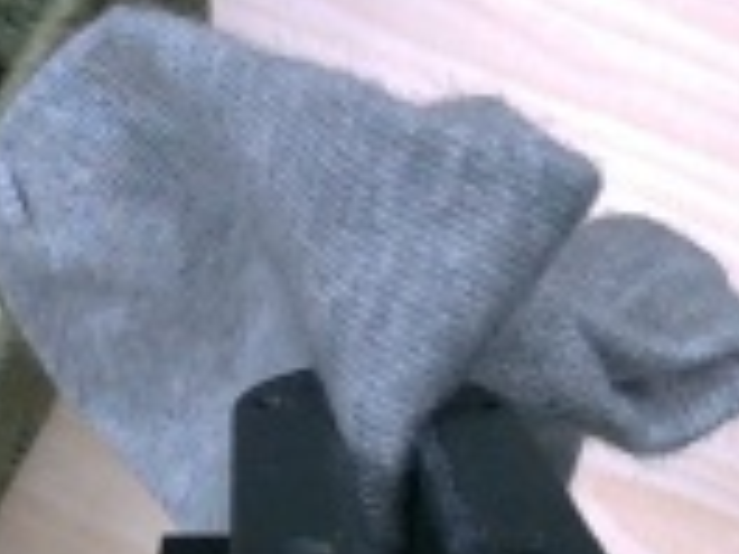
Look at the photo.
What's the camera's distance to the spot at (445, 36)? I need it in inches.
13.2 inches
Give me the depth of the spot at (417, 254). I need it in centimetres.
10.9 centimetres
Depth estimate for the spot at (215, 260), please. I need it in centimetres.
15.2 centimetres
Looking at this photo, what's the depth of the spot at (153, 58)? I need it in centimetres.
13.5 centimetres
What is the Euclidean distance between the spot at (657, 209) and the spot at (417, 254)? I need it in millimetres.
231 millimetres
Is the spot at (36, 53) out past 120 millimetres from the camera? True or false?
true
